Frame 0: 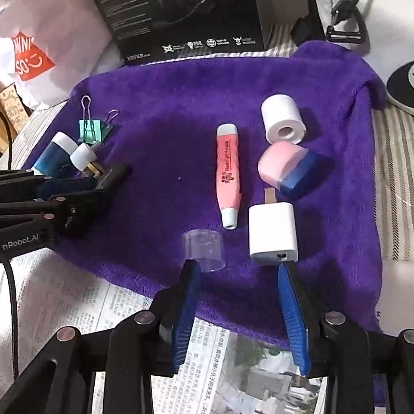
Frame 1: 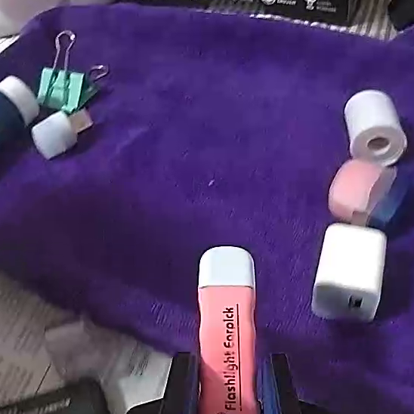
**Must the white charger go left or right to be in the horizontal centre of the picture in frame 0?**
left

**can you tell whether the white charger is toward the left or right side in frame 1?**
right

